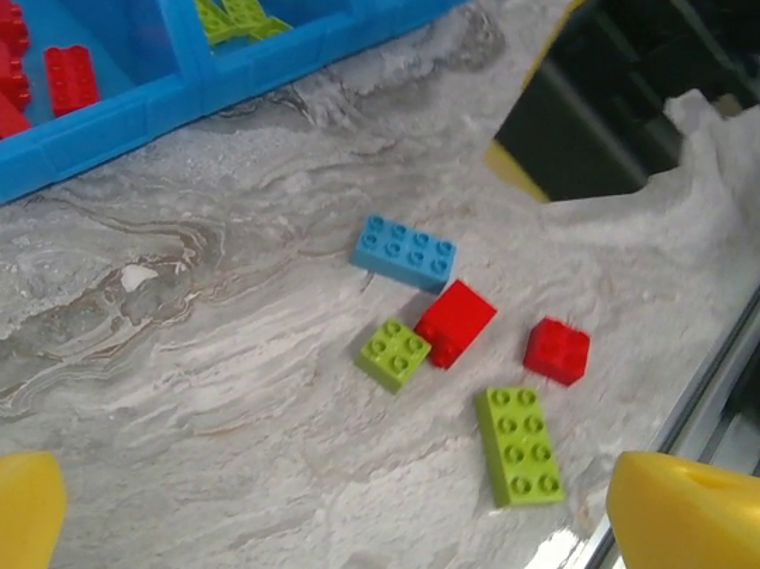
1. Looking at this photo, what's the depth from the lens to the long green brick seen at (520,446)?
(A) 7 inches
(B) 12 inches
B
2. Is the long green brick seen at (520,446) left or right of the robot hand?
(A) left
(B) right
B
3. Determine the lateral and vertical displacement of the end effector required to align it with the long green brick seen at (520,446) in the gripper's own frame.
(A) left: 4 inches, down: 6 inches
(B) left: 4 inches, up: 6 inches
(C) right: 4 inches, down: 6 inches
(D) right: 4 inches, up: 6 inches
C
